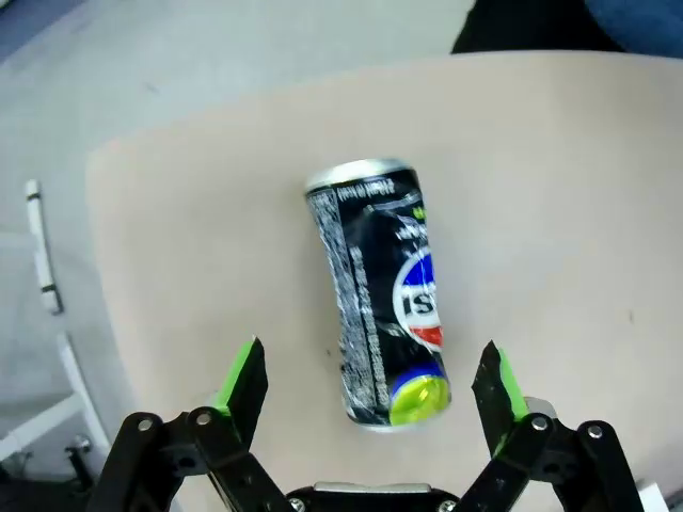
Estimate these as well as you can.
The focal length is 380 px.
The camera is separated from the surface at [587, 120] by 0.187 m.
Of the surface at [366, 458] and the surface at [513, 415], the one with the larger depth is the surface at [366, 458].
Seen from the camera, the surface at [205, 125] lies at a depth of 0.189 m.
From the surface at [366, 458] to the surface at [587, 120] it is 0.236 m.
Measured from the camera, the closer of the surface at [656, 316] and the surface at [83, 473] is the surface at [656, 316].
